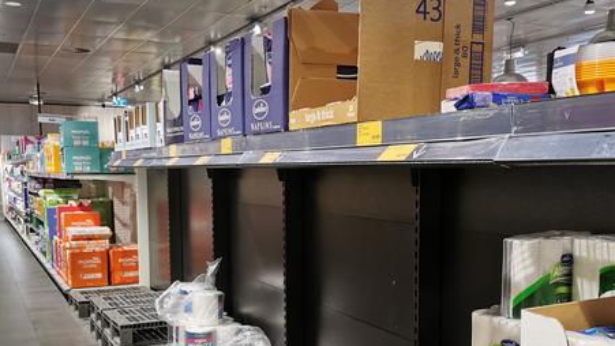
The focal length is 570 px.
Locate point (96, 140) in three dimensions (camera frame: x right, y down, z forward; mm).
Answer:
(-2109, -321, 5670)

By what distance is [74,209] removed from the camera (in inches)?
226

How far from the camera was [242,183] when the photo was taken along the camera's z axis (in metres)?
2.97

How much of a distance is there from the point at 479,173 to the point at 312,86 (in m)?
0.56

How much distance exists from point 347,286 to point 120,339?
5.50 feet

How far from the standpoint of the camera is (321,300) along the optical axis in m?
2.33

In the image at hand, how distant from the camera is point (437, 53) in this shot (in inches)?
56.5

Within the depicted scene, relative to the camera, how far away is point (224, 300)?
3.13m

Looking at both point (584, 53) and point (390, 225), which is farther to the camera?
point (390, 225)

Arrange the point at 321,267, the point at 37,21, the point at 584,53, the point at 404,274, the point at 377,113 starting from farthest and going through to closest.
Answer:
the point at 37,21 → the point at 321,267 → the point at 404,274 → the point at 377,113 → the point at 584,53

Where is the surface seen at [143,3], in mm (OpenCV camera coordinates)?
(-2190, -2274, 7575)

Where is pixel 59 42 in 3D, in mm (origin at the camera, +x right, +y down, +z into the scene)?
(-4308, -2262, 9836)

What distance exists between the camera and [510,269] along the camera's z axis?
1.07 metres

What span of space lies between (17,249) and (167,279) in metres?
6.68

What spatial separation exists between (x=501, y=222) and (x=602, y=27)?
367 inches

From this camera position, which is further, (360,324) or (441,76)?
(360,324)

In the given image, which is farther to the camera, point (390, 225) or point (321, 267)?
point (321, 267)

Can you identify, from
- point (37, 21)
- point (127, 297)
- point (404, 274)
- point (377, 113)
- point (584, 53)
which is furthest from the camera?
point (37, 21)

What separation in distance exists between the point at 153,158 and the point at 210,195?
40 cm

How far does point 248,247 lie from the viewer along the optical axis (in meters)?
2.94

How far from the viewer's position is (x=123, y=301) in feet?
13.1

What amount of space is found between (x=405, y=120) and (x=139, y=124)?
8.60ft

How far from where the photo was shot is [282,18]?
68.7 inches
